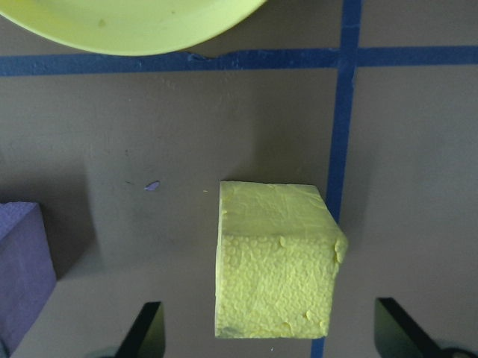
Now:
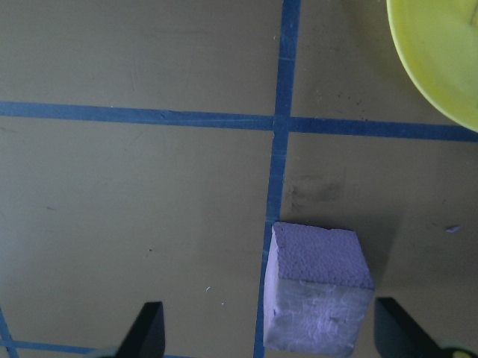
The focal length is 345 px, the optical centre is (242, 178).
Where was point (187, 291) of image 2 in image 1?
out of view
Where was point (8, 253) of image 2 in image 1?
out of view
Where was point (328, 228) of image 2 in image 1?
[5, 202]
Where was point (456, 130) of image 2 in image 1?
[98, 60]
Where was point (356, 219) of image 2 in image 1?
[34, 187]
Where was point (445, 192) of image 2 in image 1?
[121, 140]
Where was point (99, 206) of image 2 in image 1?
out of view
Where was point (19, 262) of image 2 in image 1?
out of view
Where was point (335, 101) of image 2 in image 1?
out of view
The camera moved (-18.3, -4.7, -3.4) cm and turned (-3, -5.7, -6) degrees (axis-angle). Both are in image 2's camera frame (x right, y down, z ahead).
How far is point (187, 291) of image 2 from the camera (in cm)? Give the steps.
In image 1: out of view, so can't triangulate
Estimated depth ~ 29.0 cm
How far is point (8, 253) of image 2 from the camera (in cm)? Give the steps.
In image 1: out of view, so can't triangulate
Estimated depth ~ 28.6 cm
